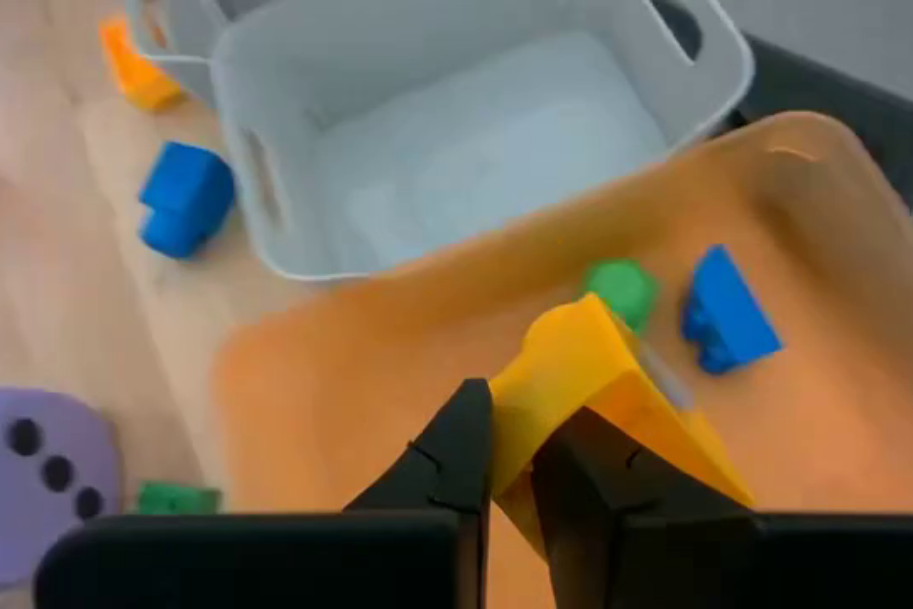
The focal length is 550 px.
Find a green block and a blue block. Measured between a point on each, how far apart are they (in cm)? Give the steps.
Green block: at (621, 281), depth ≈ 22.0 cm
Blue block: at (726, 323), depth ≈ 21.4 cm
Gap in the image plane ≈ 4.3 cm
Depth gap = 22.0 - 21.4 = 0.6 cm
Distance = √(gap in the image plane² + depth gap²) = √(4.3² + 0.6²) = 4.3 cm
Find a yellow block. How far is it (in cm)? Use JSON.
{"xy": [151, 90], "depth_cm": 33.5}
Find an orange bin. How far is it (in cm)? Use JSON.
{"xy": [849, 422], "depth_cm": 22.1}
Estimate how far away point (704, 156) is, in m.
0.213
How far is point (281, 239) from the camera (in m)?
0.223
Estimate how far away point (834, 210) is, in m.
0.212
